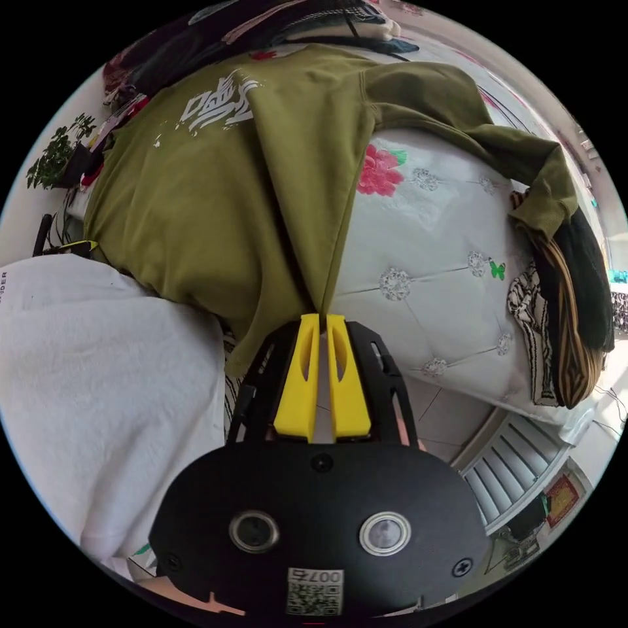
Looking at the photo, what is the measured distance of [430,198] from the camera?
18.9 centimetres

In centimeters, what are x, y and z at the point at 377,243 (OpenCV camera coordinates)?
(7.7, -9.2, 20.4)

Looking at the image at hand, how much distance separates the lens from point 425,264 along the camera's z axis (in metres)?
0.201

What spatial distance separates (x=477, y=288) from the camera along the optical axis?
0.649ft

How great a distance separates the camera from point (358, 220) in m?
0.204

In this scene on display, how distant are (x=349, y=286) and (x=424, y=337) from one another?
0.121 metres

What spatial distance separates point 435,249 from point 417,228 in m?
0.036

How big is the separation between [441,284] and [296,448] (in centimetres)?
24.5

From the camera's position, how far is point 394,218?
199 mm

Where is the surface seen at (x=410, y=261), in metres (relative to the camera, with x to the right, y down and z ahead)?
(0.119, -0.070, 0.203)

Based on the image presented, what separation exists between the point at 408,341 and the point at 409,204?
0.599 ft

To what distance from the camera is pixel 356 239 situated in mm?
206

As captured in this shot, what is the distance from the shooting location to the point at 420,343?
0.719 feet

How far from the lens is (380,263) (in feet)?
0.679

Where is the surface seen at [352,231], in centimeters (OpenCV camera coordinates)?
(4.7, -10.5, 20.6)

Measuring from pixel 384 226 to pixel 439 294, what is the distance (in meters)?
0.111

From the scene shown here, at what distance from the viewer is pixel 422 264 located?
0.202m

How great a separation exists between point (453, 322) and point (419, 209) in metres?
0.158
